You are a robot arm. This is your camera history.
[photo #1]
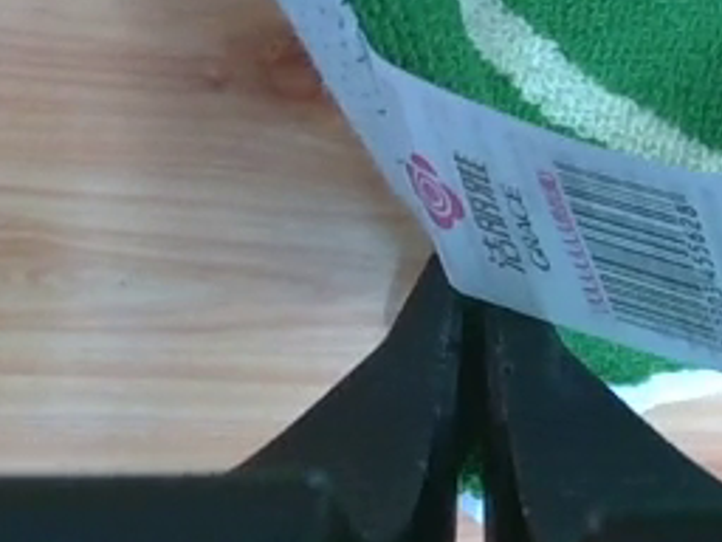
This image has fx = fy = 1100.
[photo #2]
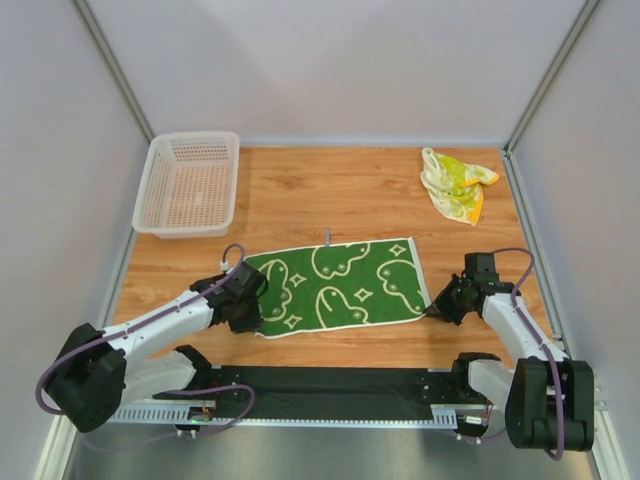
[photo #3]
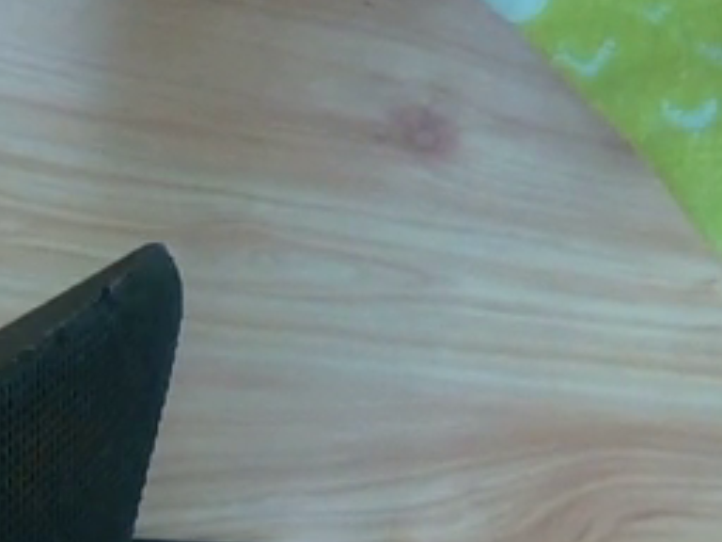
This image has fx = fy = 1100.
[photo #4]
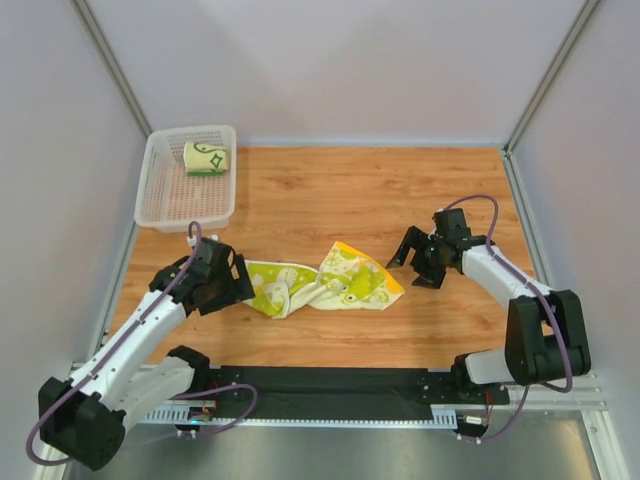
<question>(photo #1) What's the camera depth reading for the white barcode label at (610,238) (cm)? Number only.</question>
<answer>10.0</answer>
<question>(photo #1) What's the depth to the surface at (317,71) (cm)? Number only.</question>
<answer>12.9</answer>
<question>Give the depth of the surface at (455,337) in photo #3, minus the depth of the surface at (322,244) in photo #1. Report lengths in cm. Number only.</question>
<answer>10.8</answer>
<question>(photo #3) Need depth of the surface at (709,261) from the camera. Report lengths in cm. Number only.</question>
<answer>25.2</answer>
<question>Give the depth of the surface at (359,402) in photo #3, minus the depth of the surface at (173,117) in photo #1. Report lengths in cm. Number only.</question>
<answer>13.0</answer>
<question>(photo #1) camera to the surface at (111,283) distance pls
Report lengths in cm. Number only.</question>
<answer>14.8</answer>
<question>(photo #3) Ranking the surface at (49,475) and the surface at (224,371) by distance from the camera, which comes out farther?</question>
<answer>surface at (224,371)</answer>
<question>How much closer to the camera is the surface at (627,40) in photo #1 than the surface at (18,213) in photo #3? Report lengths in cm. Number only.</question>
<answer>10.2</answer>
